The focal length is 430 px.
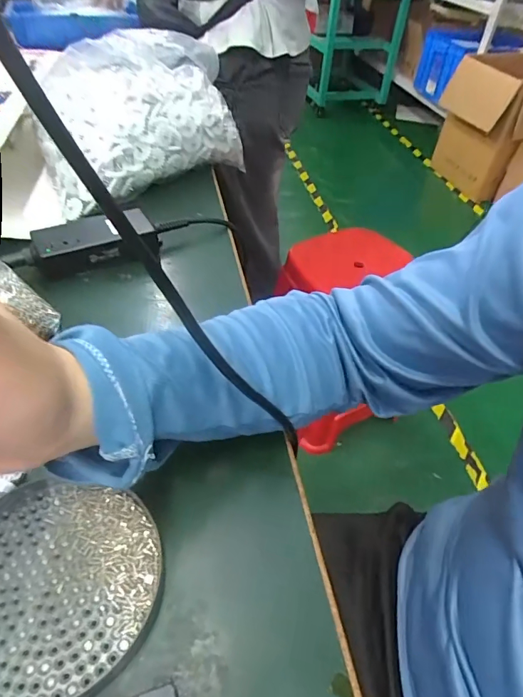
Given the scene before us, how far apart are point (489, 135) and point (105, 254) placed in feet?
8.270

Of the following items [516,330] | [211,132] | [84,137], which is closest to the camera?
[516,330]

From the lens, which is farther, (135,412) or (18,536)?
(18,536)

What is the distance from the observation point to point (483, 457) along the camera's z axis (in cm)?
119.9

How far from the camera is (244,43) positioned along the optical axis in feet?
2.291

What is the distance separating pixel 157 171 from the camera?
535 mm

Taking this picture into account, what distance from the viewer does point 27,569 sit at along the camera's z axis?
0.238m

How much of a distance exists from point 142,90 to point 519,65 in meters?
2.441

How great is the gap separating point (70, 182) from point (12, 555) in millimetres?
400

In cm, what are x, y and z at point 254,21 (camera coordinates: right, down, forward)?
(-1.1, -51.2, 67.3)

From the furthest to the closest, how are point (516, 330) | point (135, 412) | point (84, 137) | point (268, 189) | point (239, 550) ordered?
point (268, 189) → point (84, 137) → point (239, 550) → point (516, 330) → point (135, 412)

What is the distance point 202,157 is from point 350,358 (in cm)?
40.9

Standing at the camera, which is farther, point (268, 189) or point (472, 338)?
point (268, 189)

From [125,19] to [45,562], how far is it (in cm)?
103.3

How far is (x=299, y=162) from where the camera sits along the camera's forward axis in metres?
2.489

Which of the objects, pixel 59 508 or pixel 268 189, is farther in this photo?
pixel 268 189

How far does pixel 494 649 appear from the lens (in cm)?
28.0

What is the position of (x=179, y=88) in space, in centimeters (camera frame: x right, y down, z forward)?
(-10.0, -31.5, 52.3)

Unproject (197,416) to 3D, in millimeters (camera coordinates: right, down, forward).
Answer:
(-36, 38, 243)

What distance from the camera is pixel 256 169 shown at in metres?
0.879

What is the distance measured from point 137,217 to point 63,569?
0.348 m

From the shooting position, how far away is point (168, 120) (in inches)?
20.12

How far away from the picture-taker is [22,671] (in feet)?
0.683
